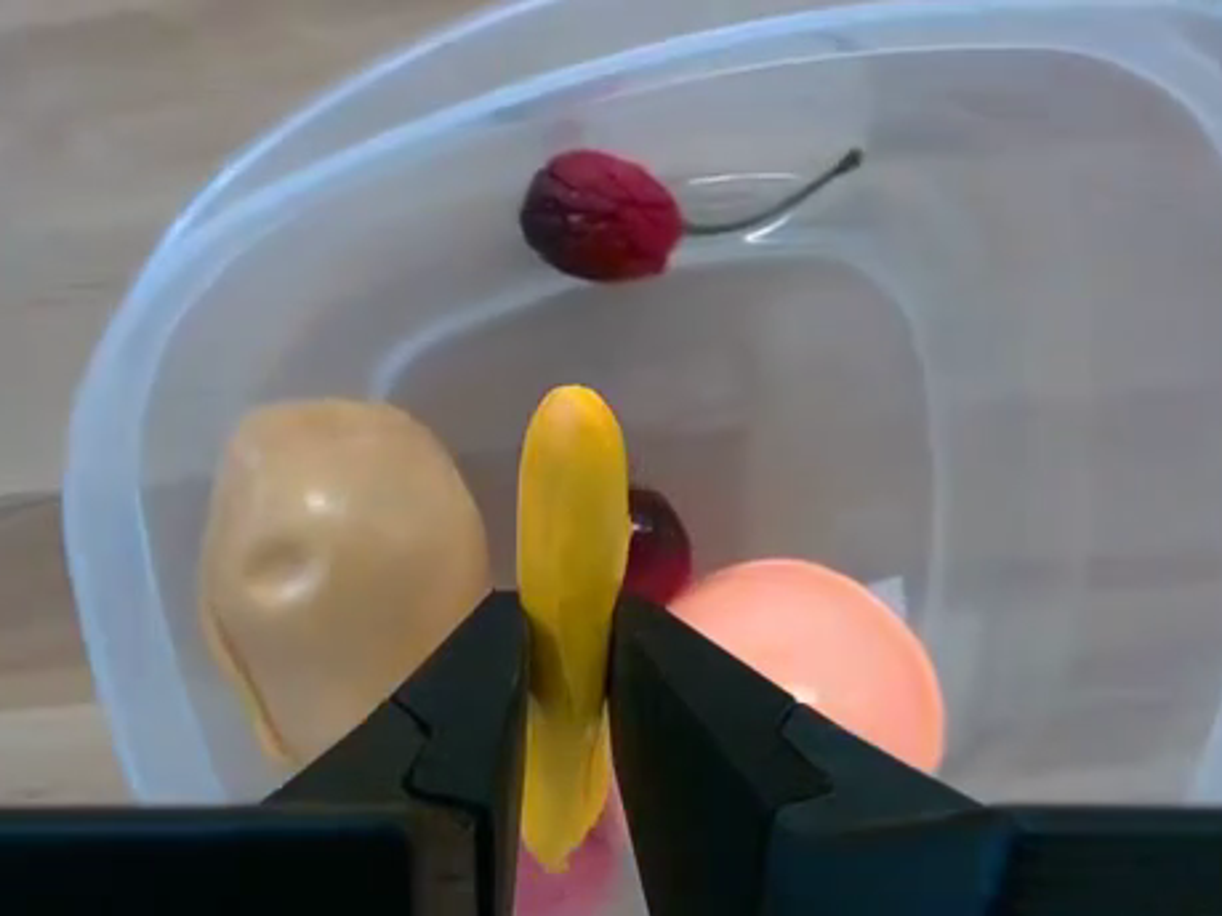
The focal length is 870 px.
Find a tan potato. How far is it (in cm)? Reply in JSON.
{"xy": [344, 555], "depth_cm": 11.4}
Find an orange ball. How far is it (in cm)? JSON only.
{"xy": [789, 613], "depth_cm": 13.0}
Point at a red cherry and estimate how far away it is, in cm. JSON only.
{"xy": [658, 555], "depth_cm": 14.1}
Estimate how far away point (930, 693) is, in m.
0.13
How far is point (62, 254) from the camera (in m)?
0.14
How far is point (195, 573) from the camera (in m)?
0.16
